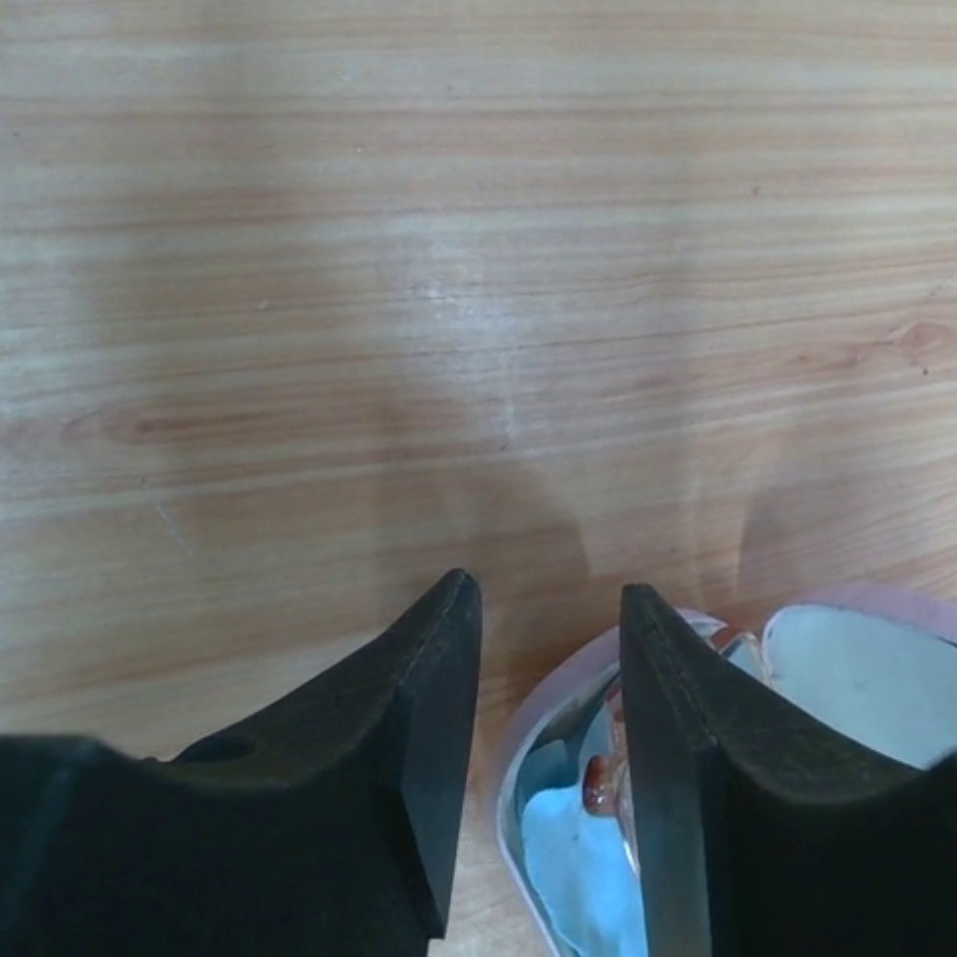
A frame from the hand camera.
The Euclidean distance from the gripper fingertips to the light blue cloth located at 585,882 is 1.9 inches.
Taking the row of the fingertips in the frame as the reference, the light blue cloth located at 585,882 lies below it.
